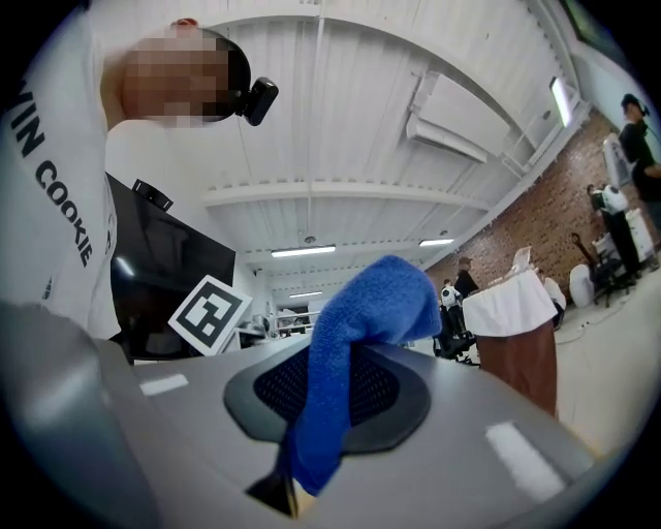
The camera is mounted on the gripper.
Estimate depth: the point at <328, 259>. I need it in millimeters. approximately 3997 millimeters
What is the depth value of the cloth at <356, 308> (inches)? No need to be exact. approximately 3 inches
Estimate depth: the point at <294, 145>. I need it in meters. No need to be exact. approximately 1.46 meters
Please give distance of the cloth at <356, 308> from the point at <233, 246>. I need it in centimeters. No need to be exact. approximately 323 centimeters
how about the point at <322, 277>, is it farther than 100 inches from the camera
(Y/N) Y
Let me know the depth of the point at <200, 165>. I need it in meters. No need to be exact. approximately 1.34 meters
